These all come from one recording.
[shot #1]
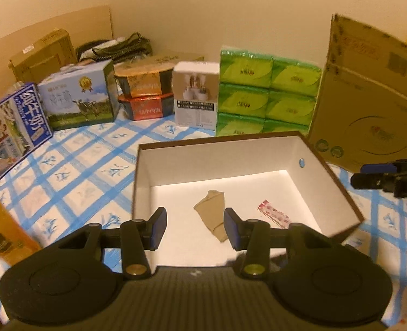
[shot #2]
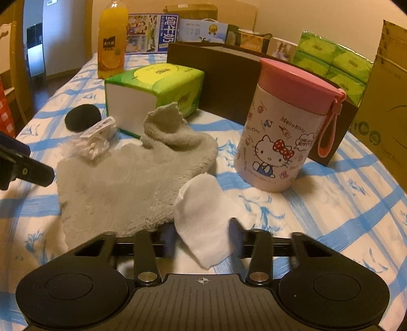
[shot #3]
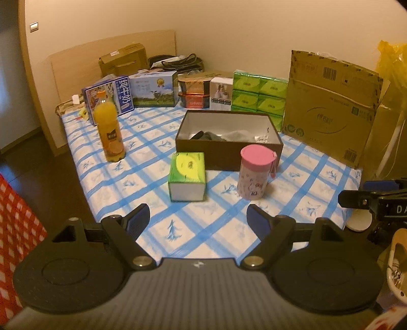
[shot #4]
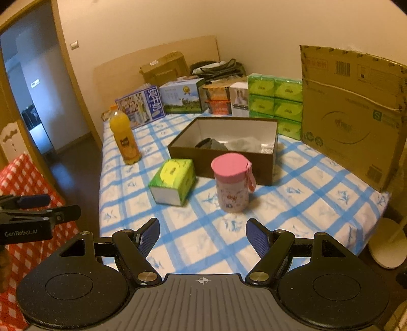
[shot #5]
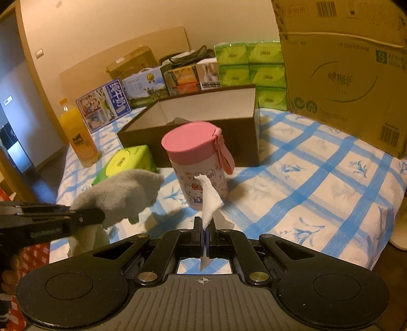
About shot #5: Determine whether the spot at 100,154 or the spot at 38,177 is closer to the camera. The spot at 100,154.
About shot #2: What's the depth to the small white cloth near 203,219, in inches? ~5.7 in.
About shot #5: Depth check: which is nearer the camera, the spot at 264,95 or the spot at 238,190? The spot at 238,190.
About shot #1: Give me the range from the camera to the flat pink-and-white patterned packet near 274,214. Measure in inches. ~15.2 in.
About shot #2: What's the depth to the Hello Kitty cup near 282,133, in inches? ~6.6 in.
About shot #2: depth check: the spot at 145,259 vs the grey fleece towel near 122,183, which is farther The grey fleece towel near 122,183.
